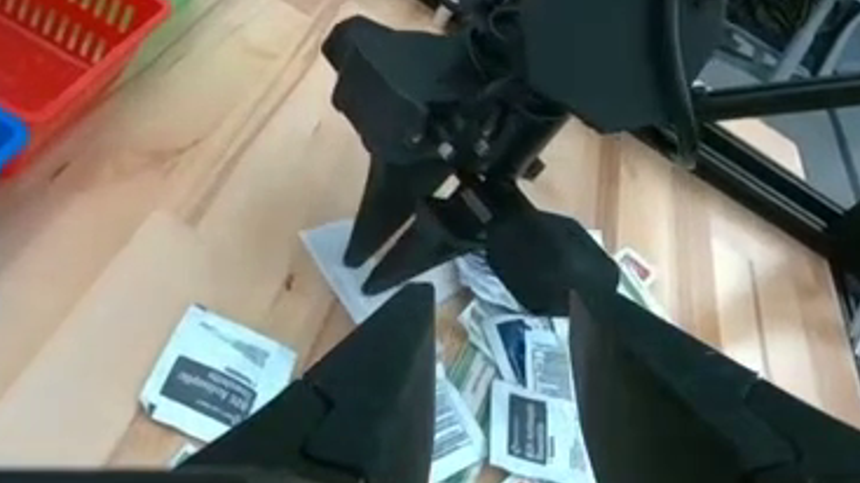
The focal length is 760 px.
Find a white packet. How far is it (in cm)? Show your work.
Position in the image: (223, 371)
Endpoints: (191, 434), (244, 327)
Size in the image = √((244 - 191)² + (434 - 327)²) = 119 px
Actual size ≈ 5.3 cm
Distance = focal length · actual size / size in the image = 760 · 5.3 / 119 = 33.8 cm
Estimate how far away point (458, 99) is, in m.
0.299
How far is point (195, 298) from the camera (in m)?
0.340
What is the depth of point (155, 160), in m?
0.380
